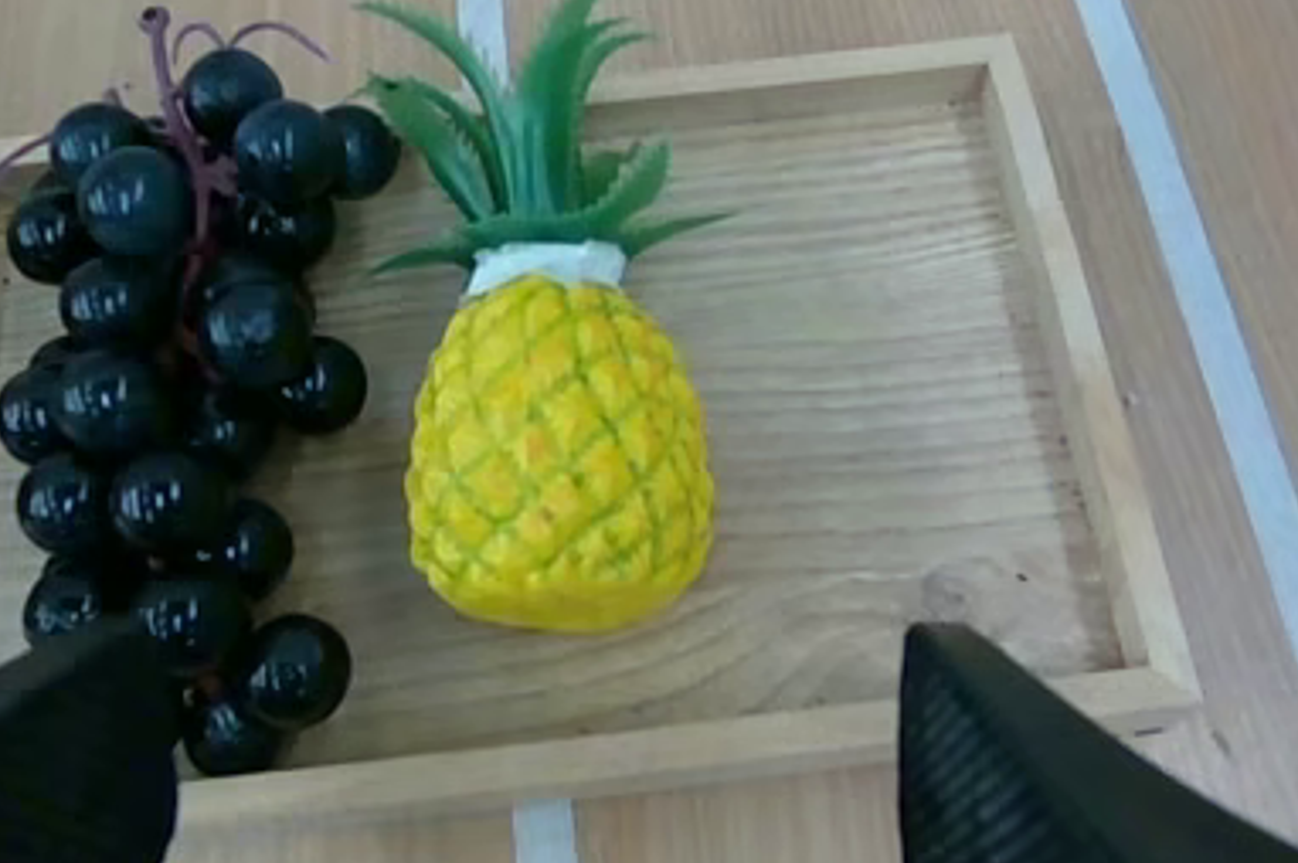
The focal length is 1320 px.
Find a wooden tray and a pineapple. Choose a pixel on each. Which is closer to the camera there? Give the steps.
Wooden tray: at (888, 334), depth ≈ 30.1 cm
Pineapple: at (555, 453), depth ≈ 22.8 cm
Compare the depths: 22.8 < 30.1
Closer to the camera: pineapple
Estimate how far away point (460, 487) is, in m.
0.230
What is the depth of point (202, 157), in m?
0.286
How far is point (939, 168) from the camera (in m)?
0.320
